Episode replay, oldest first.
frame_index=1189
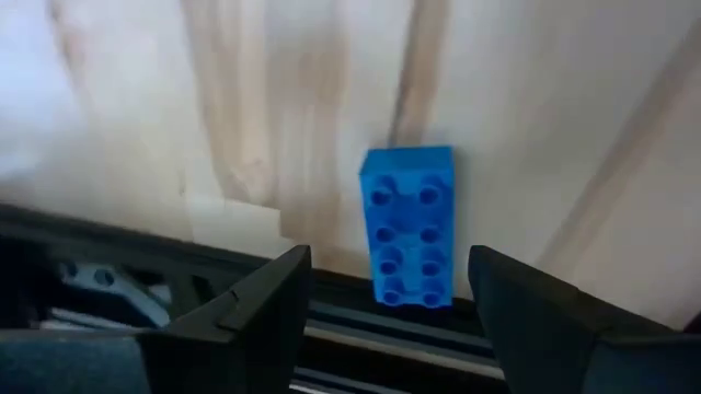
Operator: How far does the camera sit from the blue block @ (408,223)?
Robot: Roughly 129 mm.
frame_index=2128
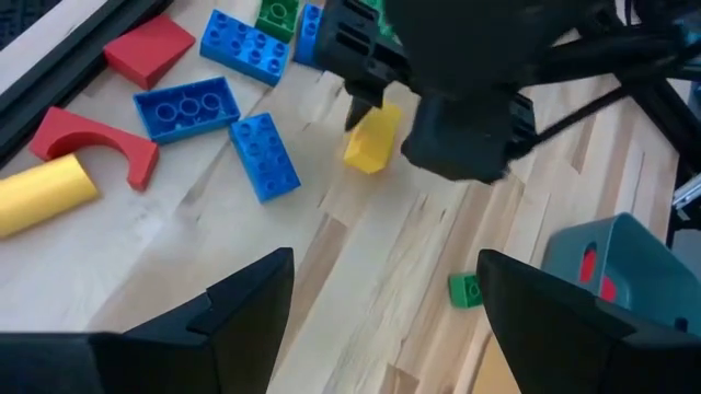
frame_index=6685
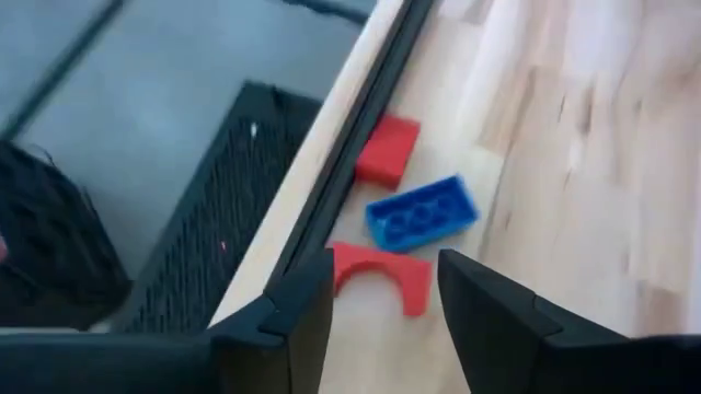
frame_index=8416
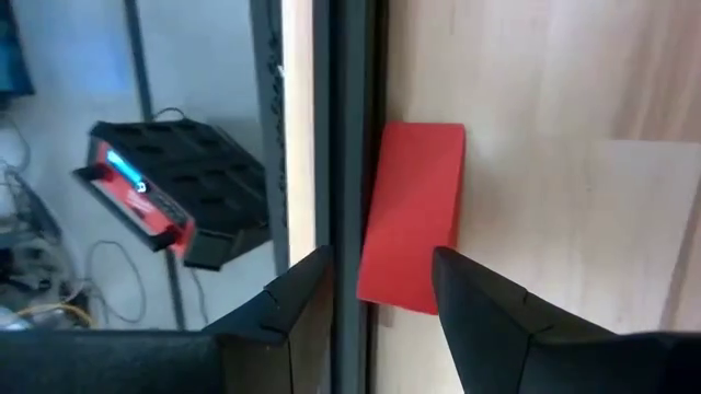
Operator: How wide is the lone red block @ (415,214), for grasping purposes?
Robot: Roughly 29 mm.
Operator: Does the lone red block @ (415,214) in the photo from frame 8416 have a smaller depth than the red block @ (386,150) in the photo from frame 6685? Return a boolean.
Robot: True
